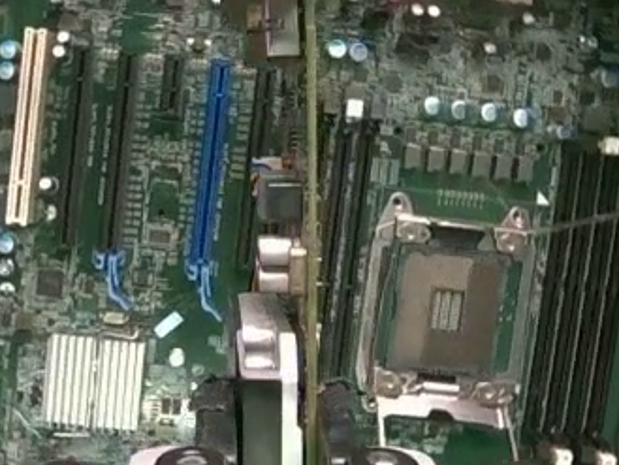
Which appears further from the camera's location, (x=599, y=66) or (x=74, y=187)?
(x=599, y=66)

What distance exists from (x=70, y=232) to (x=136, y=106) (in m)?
0.06

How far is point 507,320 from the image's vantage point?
362 millimetres

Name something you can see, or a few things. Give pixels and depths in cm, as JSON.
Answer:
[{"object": "processor socket", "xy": [443, 307], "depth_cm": 35.6}, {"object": "gpu", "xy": [269, 341], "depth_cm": 14.6}]

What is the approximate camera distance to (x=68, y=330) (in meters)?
0.33

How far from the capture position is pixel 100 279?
333mm

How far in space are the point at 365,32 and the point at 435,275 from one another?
0.381 feet

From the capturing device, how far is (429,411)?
0.35 m

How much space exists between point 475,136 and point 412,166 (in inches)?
1.33

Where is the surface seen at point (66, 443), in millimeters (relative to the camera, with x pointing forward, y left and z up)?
(340, 113, -98)

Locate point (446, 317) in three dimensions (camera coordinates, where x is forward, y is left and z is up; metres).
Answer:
(0.357, -0.063, -0.039)

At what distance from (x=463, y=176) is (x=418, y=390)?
10.1 cm

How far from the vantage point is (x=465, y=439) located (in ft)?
1.20

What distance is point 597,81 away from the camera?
353 mm

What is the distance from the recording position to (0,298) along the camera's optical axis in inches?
12.97

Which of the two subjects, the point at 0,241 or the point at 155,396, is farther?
the point at 155,396

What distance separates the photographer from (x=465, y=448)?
367 mm
